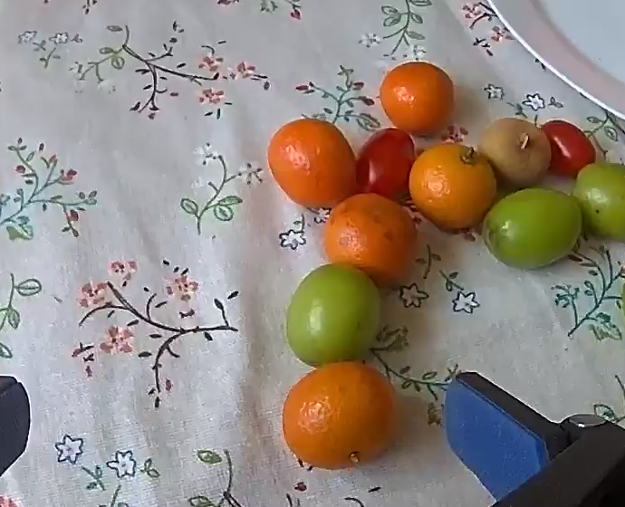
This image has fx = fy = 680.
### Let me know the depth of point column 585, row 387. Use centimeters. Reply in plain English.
It's 21.5 centimeters away.

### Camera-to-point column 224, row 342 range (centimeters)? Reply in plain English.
The depth is 22.2 centimeters.

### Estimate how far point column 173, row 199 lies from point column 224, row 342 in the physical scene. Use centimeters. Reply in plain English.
Approximately 6.4 centimeters.

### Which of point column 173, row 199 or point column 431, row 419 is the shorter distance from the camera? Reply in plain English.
That would be point column 431, row 419.

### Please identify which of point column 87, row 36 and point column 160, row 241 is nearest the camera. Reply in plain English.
Point column 160, row 241 is closer.

